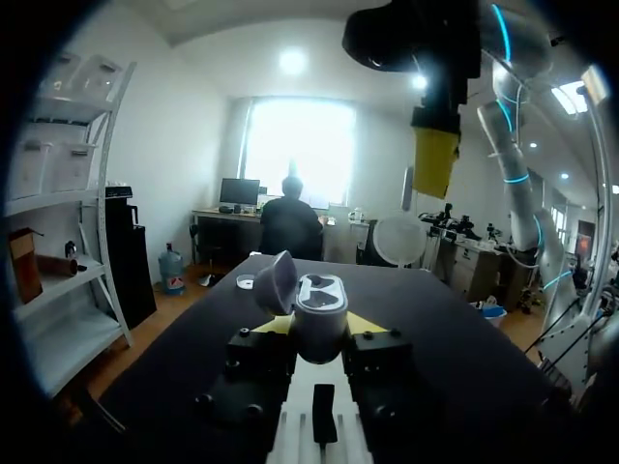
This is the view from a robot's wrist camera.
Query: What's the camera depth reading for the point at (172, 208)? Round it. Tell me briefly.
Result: Looks like 186 cm.
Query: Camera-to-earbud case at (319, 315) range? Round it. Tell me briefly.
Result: Depth: 8 cm.
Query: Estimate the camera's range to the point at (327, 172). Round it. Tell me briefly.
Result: Around 277 cm.
